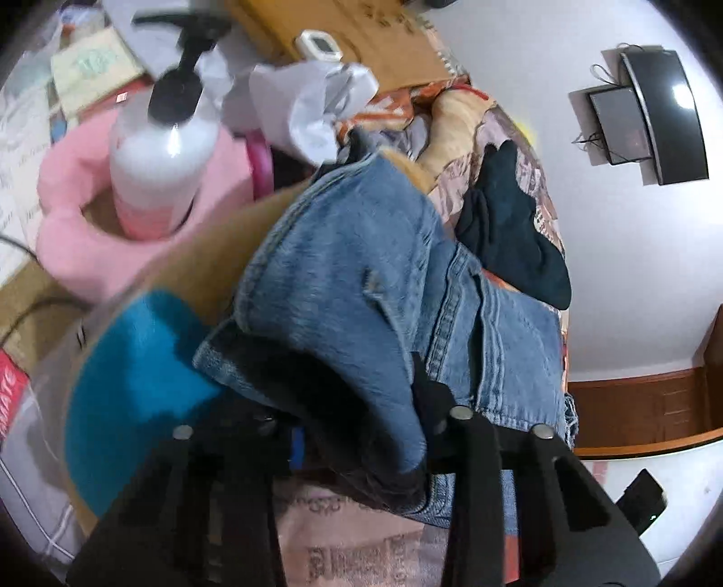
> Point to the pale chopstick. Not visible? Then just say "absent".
absent
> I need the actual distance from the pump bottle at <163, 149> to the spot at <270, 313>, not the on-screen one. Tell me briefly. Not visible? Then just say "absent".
Somewhere around 11.8cm.
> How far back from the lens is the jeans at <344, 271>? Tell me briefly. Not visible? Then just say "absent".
8.6cm from the camera.
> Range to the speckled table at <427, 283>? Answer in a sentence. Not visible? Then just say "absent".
absent
